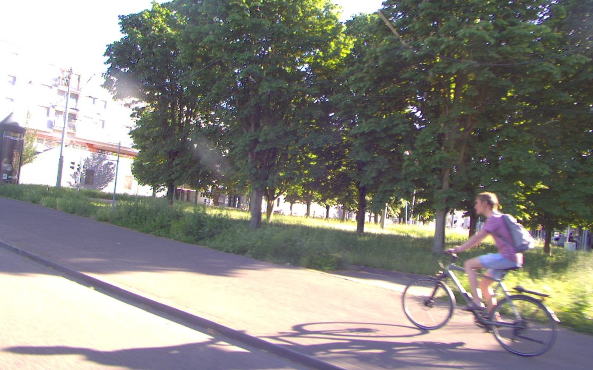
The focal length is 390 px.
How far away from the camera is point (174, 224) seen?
1204 centimetres

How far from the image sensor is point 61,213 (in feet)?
54.1

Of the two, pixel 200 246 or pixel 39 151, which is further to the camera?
pixel 39 151

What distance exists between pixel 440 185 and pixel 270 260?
31.9 ft

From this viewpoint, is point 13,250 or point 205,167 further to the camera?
point 205,167

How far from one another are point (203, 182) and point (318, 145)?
8.97m

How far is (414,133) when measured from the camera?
17602 mm

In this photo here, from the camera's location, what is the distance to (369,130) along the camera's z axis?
14.9 m

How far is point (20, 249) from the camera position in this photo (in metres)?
7.71

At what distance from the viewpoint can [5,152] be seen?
1017 inches

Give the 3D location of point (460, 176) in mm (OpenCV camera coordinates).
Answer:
(6822, -331, 16209)

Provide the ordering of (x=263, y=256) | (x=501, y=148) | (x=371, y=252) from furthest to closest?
(x=501, y=148), (x=371, y=252), (x=263, y=256)

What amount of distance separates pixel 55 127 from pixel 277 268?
186 ft

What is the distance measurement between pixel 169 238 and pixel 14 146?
21102 millimetres

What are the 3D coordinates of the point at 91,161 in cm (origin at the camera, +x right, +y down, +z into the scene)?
(-2878, -308, 5485)

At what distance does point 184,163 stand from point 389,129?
38.3ft

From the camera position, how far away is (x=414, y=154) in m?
15.7

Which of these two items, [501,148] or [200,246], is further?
[501,148]

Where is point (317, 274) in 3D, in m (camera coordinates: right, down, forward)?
(0.46, 1.88, 8.36)

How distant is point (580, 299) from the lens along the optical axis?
255 inches

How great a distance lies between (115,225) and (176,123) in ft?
43.3

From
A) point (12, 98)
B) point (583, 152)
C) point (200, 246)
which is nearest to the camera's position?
point (200, 246)

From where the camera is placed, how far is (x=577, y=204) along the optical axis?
16074 millimetres
